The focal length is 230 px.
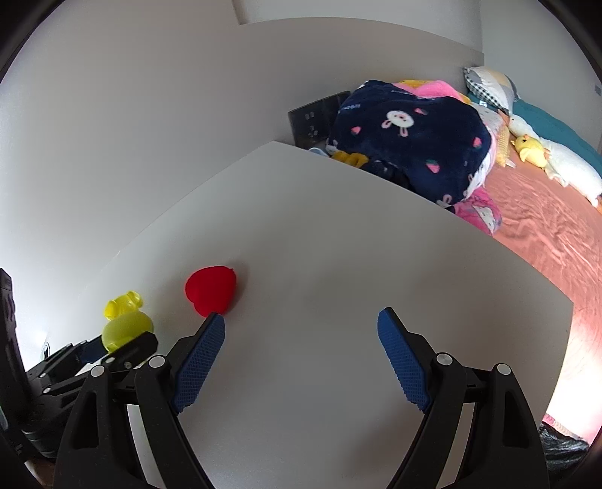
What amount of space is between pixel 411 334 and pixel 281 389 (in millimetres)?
96

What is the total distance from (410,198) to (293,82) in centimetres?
28.2

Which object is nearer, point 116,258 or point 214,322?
point 214,322

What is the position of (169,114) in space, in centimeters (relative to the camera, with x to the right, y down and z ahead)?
(-17.3, -17.9, 22.2)

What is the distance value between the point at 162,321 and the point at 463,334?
0.836ft

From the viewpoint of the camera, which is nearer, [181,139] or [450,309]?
[450,309]

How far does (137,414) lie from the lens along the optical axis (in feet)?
0.41

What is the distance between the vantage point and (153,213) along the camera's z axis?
282 mm

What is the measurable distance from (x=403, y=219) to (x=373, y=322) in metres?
0.11

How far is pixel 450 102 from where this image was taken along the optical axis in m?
0.25

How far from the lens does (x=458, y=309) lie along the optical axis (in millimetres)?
142

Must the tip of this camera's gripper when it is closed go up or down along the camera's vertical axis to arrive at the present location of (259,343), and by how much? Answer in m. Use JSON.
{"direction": "down", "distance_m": 0.030}

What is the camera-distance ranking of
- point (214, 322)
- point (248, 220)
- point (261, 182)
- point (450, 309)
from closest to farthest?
point (214, 322), point (450, 309), point (248, 220), point (261, 182)

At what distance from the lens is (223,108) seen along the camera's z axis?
0.885ft

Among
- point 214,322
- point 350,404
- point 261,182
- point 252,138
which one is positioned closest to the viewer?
point 214,322

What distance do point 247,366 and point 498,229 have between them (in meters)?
0.57

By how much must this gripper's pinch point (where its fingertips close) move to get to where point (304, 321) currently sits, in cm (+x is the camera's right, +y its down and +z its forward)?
(0.1, 1.4, 3.4)

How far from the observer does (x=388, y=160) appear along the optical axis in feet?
1.07

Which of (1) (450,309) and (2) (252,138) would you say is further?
(2) (252,138)

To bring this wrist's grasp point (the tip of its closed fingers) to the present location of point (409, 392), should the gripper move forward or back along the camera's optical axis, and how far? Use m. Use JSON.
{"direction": "back", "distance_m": 0.059}

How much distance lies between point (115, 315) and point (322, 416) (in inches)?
7.62

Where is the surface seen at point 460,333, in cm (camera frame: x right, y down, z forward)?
(11.5, 5.8, 13.1)

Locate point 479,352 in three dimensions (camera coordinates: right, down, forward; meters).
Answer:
(0.128, 0.072, 0.118)

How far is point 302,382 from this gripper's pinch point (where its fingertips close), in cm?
5.0

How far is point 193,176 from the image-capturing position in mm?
300

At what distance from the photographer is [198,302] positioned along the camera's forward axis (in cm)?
16.8

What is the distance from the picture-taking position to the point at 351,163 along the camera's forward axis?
375 millimetres
